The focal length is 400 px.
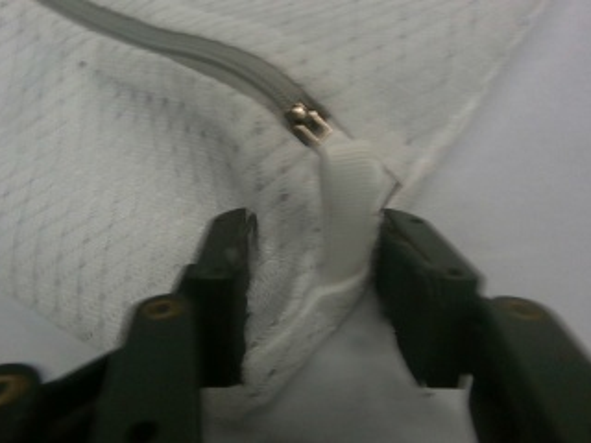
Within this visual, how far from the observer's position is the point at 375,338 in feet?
0.313

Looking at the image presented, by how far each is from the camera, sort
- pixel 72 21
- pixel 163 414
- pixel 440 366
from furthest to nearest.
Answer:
pixel 72 21
pixel 440 366
pixel 163 414

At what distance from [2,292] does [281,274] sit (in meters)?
0.088

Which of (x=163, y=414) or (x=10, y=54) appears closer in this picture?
(x=163, y=414)

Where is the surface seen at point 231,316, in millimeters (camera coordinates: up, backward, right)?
(-18, -74, -12)

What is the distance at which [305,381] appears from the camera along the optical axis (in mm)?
93

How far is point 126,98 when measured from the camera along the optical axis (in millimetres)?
119

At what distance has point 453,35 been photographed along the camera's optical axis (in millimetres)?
118

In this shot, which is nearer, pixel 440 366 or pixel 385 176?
pixel 440 366

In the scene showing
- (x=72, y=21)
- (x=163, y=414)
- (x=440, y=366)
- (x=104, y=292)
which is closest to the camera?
(x=163, y=414)

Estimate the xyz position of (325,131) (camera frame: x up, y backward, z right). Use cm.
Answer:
(2.4, -10.6, 0.8)

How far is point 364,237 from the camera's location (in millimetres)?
96

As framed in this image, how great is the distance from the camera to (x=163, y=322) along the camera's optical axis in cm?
6.5

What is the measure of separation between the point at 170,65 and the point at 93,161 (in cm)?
3.6

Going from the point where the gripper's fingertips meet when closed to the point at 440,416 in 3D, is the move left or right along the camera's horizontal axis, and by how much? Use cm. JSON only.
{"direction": "right", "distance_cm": 3.5}

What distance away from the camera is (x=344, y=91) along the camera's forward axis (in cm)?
11.2

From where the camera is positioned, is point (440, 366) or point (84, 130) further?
point (84, 130)

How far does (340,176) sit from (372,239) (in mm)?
17

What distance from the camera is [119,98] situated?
4.69 inches

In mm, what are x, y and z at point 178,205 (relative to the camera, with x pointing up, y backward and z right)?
(4, -106, -31)

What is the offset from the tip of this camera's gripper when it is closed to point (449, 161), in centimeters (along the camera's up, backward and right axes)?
(2.4, -0.4, 4.0)

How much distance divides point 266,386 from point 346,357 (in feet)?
0.065

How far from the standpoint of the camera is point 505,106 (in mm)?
130

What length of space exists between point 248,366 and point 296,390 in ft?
0.041

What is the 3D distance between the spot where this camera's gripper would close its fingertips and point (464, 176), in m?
0.053

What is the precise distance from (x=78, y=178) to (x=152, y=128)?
0.082 feet

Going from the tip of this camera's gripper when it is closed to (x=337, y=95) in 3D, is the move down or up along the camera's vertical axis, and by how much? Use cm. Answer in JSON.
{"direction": "up", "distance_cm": 4.1}
